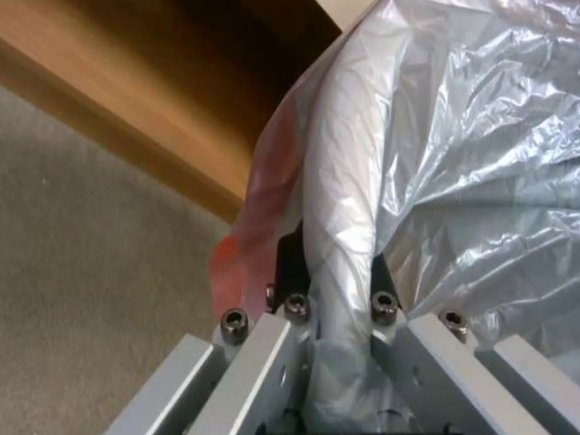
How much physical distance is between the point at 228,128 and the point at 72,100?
0.591ft

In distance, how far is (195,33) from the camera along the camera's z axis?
0.451m

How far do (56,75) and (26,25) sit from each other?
4.3cm

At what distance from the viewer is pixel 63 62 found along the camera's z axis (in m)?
0.318

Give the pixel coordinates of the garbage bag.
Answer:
[447, 151]

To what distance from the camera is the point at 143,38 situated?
1.281ft

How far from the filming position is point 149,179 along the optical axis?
1.347 feet

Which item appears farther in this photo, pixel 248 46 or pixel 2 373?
pixel 248 46

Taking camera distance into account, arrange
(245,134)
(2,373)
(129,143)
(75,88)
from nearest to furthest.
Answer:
(2,373) < (75,88) < (129,143) < (245,134)

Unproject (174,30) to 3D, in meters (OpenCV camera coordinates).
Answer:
(-0.157, -0.191, 0.427)

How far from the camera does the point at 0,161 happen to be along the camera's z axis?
0.315 meters

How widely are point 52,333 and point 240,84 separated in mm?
336

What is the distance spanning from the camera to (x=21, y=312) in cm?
29.0

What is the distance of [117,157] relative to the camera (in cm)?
39.3

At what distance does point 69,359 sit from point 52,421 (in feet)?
0.134

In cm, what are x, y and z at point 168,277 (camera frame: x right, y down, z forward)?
(-15.0, 5.6, 38.7)

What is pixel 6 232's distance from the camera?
301 millimetres

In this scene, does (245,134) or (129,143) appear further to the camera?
(245,134)
